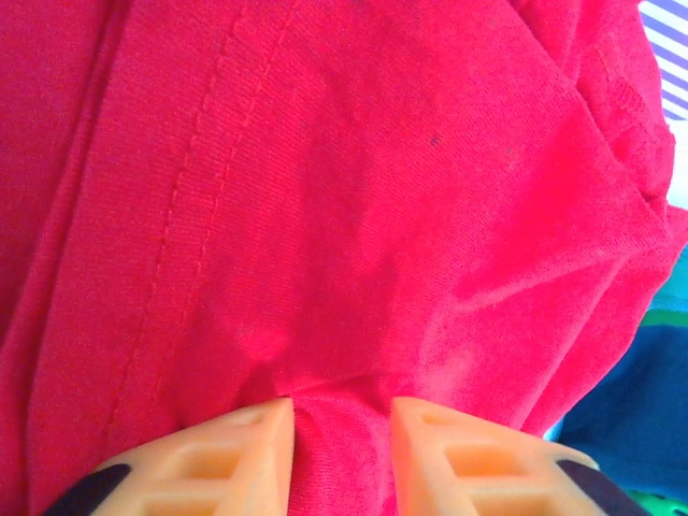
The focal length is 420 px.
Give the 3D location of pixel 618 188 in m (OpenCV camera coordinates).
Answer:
(0.086, -0.022, 0.127)

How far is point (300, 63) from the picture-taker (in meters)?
0.072

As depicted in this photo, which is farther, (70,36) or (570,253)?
(570,253)

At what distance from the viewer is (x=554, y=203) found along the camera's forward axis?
0.411 ft

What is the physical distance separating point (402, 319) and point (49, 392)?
0.224 feet

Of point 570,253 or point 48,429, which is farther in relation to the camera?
point 570,253

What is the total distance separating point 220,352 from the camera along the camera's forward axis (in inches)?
3.09

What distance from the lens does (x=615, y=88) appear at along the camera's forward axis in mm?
126

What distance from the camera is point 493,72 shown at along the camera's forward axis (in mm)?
95

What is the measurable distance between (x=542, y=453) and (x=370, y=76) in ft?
0.236

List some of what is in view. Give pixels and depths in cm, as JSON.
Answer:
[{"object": "red cloth", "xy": [323, 215], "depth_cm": 8.5}]

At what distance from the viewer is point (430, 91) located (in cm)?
8.7

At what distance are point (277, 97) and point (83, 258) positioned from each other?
1.59 inches

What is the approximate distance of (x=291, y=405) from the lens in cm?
8.9

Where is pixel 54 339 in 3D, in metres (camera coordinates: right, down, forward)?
(-0.044, 0.012, 0.065)

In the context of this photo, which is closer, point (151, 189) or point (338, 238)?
point (151, 189)

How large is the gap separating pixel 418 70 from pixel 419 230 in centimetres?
3.4

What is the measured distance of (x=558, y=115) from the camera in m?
0.111
